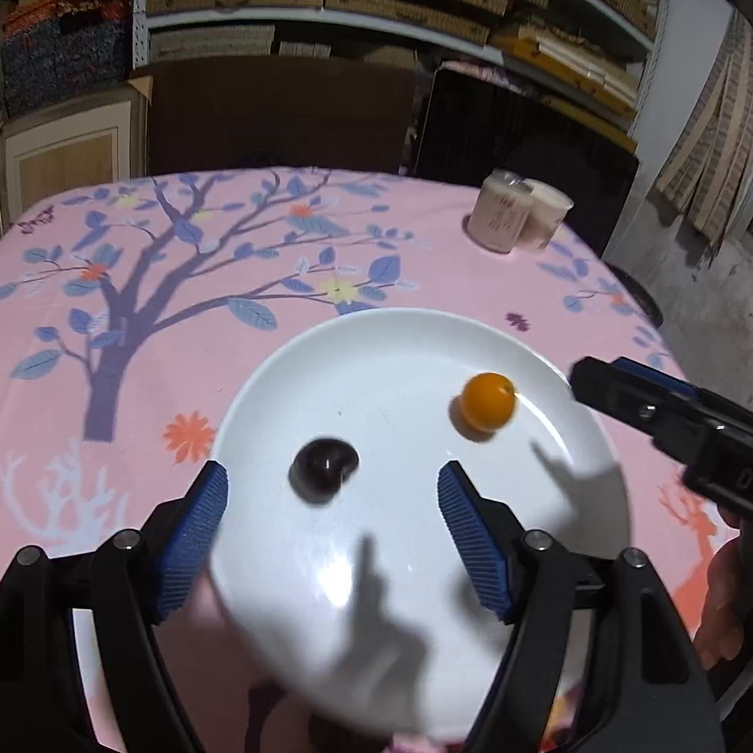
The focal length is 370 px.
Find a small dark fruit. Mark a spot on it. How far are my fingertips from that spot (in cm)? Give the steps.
Where the fingertips would meet: pixel (330, 471), depth ≈ 13.1 cm
Small dark fruit: pixel (325, 462), depth ≈ 17.2 cm
Forward = object depth - fingertip depth = 17.2 - 13.1 = 4.1 cm
Right of the fingertips ≈ -0.3 cm
Down from the fingertips ≈ 0.7 cm
Total distance = sqrt(forward^2 + right^2 + down^2) = sqrt(4.1^2 + (-0.3)^2 + 0.7^2) = 4.2 cm
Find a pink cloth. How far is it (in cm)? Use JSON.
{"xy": [78, 379], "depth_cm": 21.1}
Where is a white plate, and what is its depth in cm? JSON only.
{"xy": [352, 596], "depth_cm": 15.6}
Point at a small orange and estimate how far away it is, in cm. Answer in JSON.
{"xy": [486, 403], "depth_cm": 20.3}
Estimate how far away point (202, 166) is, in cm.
98.4
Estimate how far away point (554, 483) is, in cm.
20.7
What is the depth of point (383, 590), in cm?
16.0
